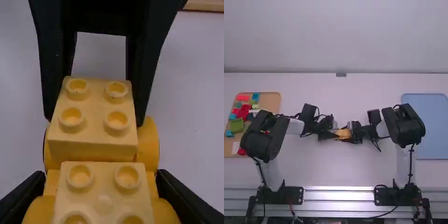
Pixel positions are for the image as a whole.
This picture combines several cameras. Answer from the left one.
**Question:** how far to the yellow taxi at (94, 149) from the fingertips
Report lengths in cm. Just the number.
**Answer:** 3.5

